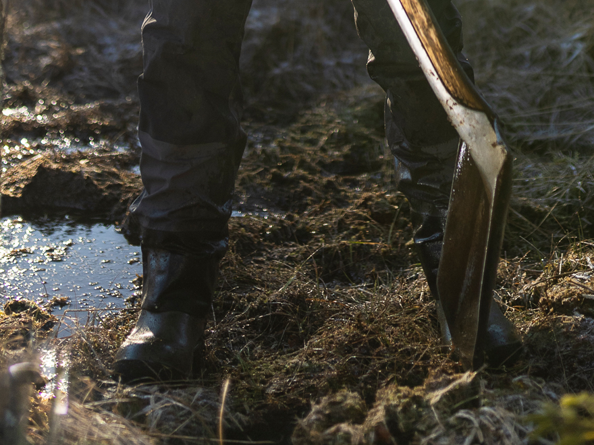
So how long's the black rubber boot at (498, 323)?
0.36 metres

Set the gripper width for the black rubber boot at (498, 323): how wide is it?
0.12 metres

